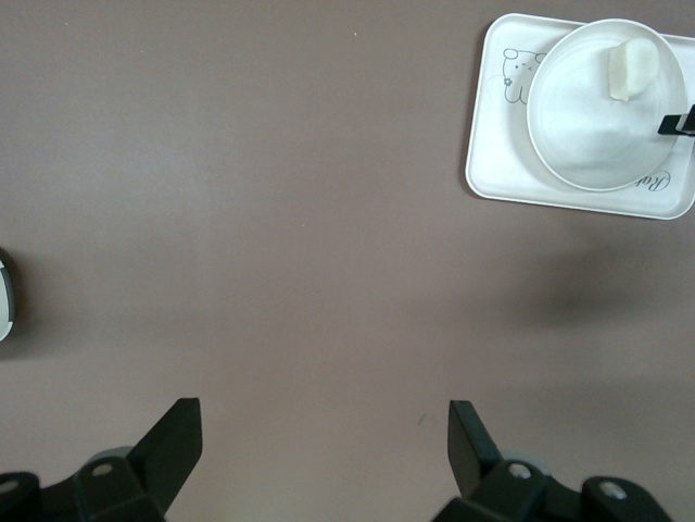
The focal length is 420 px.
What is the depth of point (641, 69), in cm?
50.1
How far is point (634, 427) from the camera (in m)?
0.604
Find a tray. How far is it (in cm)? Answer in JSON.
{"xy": [505, 171], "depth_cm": 53.8}
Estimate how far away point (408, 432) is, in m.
0.592
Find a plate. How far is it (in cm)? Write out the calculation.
Location: (599, 141)
Edge pixels: (533, 79), (660, 123)
Apparent size = √((660 − 533)² + (123 − 79)²) = 134 px
Physical size ≈ 17.6 cm
Distance from the camera = focal length × physical size / apparent size = 420 × 17.6 / 134 = 55.2 cm
